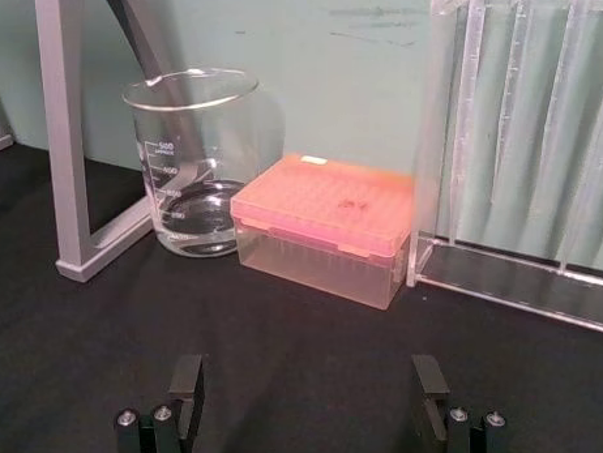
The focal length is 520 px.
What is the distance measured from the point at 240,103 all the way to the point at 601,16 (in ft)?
0.682

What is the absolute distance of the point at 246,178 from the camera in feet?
1.191

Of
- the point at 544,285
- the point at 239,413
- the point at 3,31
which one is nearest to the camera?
the point at 239,413

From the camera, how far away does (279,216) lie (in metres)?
0.330

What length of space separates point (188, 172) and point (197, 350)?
0.116 meters

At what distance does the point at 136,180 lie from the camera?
0.487m

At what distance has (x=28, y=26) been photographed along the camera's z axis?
48.9 centimetres

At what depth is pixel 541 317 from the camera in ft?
1.022

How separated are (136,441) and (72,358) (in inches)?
7.50

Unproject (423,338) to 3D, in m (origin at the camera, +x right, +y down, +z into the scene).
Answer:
(0.070, 0.065, 0.301)

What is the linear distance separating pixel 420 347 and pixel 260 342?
3.61 inches

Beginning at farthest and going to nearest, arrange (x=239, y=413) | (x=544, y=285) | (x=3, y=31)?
1. (x=3, y=31)
2. (x=544, y=285)
3. (x=239, y=413)

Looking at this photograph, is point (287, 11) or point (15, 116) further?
point (15, 116)

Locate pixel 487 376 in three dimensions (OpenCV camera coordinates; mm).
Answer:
(98, 79, 276)

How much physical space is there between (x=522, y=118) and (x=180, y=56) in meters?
0.268

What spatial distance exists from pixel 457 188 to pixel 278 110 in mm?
149

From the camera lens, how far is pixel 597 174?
313mm

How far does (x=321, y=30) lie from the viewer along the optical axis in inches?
13.93

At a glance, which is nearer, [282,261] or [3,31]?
[282,261]

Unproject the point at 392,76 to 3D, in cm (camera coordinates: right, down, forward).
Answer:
(6.1, -10.2, 34.7)

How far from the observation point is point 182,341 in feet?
1.001

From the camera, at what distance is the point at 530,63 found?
299mm

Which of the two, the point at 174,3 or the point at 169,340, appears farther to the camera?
the point at 174,3
